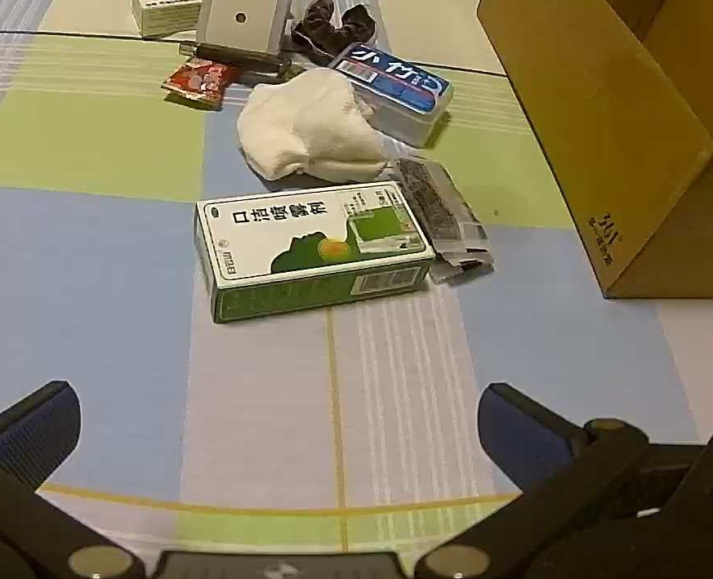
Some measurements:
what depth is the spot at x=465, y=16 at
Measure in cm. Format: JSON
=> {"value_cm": 54.8}
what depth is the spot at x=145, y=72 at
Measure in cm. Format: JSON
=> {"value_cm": 40.2}
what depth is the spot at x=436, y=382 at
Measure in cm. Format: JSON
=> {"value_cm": 31.2}
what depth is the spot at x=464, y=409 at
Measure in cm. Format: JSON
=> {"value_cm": 30.7}
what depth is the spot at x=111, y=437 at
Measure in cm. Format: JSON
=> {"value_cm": 25.5}
